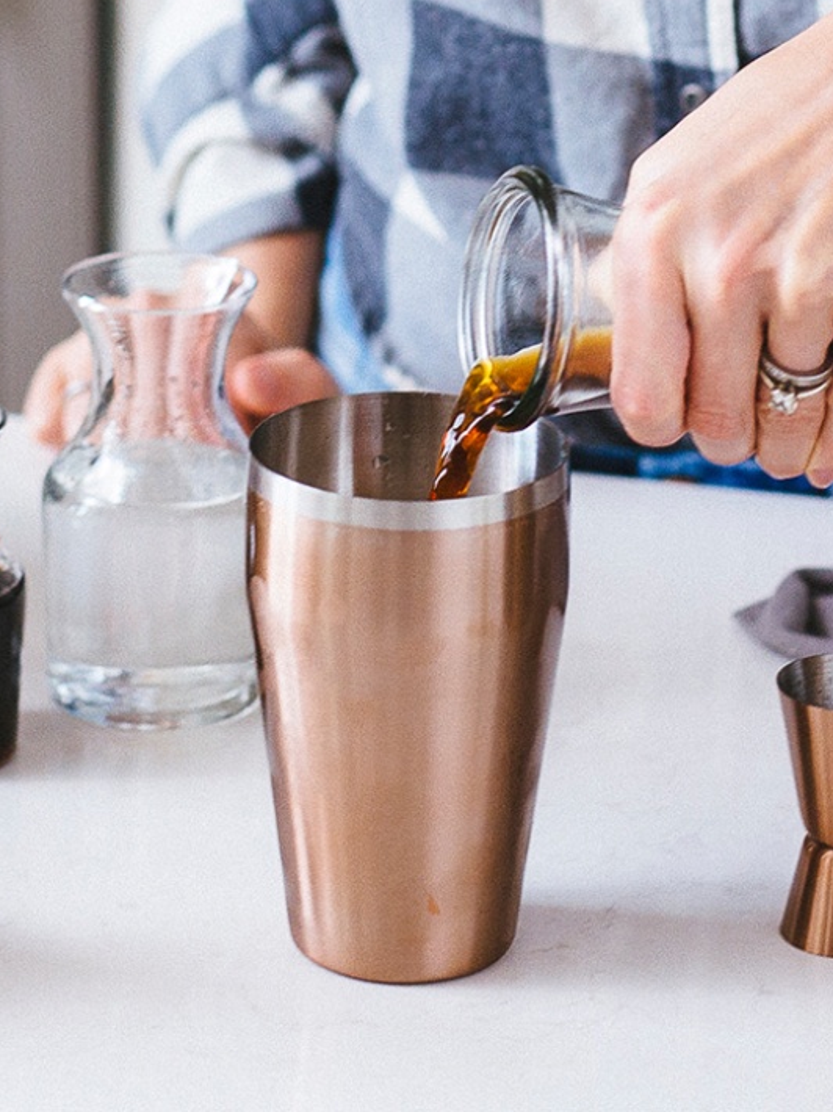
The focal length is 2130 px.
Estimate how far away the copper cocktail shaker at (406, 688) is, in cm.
82.2
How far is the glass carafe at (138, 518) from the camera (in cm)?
106.5
